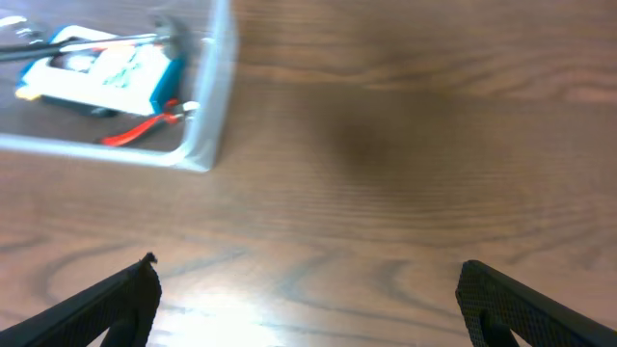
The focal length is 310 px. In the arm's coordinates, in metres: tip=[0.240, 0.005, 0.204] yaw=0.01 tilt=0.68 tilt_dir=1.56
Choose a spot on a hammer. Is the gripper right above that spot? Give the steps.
Hammer: pixel (166, 37)
Going straight down, the gripper lands at: (303, 263)
Offset right in the picture ≈ -0.154 m
Offset up in the picture ≈ 0.240 m
Picture right, in the arm's axes = (cos(yaw), sin(yaw)) = (cos(0.01), sin(0.01)) = (1.000, 0.010)
Picture up, in the arm's axes = (-sin(yaw), cos(yaw)) = (-0.010, 1.000)
Move = offset right × picture right + offset up × picture up = -0.154 × (1.000, 0.010) + 0.240 × (-0.010, 1.000) = (-0.156, 0.238) m
Goal = tip + move = (0.240, 0.005) + (-0.156, 0.238) = (0.084, 0.243) m
Length of the move = √((-0.156)² + 0.238²) = 0.285 m
Lined up (within 0.02 m)? 0.285 ≥ 0.02, so no
